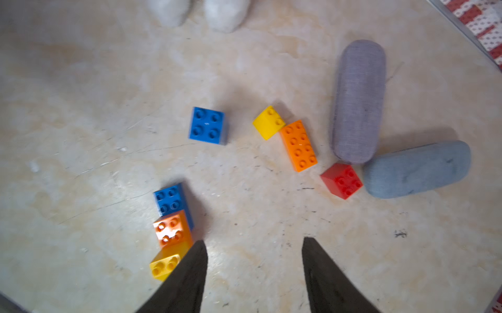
Taking the gripper as zero, is the orange brick seen at column 298, row 145's sideways error toward the camera's right or left? Answer in JSON. -> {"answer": "right"}
If this photo were rotated 180 degrees, which would then sit nearer the top edge, the red brick seen at column 342, row 180 or the yellow brick seen at column 268, row 122? Answer in JSON. -> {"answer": "the red brick"}
